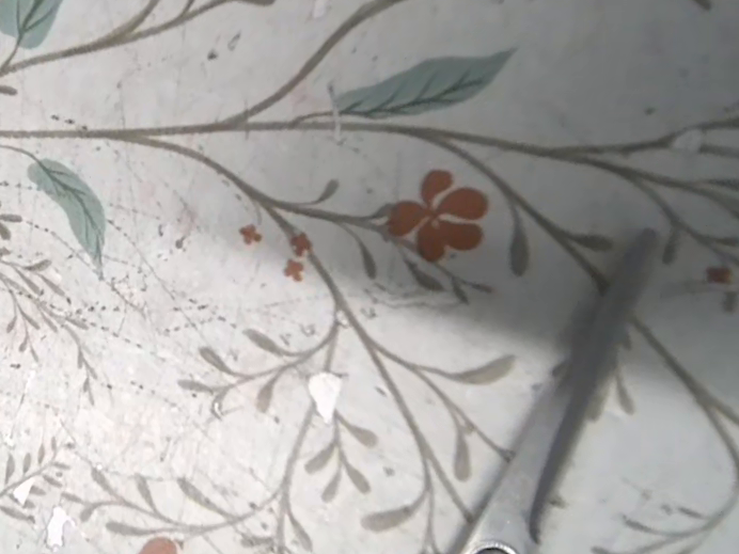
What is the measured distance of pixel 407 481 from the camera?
0.508ft

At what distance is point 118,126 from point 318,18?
4.4cm

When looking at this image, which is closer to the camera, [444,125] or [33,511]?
[444,125]

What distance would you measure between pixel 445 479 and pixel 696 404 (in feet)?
0.142

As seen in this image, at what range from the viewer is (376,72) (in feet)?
0.450

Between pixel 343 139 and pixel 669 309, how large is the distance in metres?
0.061

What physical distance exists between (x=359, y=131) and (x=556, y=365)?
53 mm

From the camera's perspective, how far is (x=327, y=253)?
0.476ft

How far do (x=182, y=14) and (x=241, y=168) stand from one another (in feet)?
0.100

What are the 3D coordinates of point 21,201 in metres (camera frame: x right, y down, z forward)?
(-0.076, -0.015, 0.145)

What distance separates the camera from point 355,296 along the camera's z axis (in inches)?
5.78

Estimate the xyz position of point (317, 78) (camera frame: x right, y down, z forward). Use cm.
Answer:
(-1.0, -3.5, 13.8)

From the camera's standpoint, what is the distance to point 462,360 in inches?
5.86

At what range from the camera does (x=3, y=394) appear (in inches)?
6.11

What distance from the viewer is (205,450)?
0.156 meters

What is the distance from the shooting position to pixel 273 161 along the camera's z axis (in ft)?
0.464

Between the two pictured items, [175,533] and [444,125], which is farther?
[175,533]

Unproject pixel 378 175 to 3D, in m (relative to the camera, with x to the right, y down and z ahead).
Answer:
(0.000, -0.018, 0.141)

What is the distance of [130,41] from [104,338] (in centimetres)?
6.0

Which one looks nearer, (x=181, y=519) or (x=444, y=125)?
(x=444, y=125)

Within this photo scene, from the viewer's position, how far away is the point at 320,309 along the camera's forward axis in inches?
5.81
